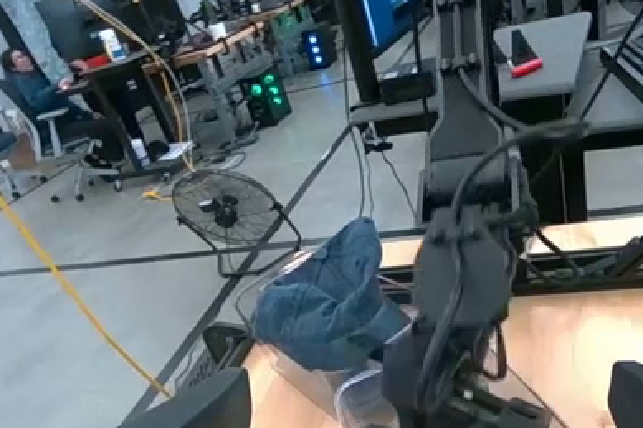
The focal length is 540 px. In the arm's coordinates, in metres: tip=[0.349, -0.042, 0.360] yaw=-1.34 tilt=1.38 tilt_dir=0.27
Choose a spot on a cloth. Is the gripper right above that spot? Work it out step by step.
Cloth: pixel (328, 318)
Going straight down, the gripper lands: below the image
Gap right in the image ~ -0.091 m
Gap up in the image ~ 0.317 m
Image right, in the arm's axes = (cos(yaw), sin(yaw)) = (cos(-1.34), sin(-1.34)) = (0.229, -0.973)
Image up, in the arm's axes = (-sin(yaw), cos(yaw)) = (0.973, 0.229)
Move = gap right * image right + gap up * image up = -0.091 * (0.229, -0.973) + 0.317 * (0.973, 0.229) = (0.288, 0.161) m
Goal = tip + move = (0.349, -0.042) + (0.288, 0.161) = (0.637, 0.119) m
Length of the move = sqrt(0.288**2 + 0.161**2) = 0.330 m
Lined up (within 0.02 m)? 0.330 >= 0.02, so no
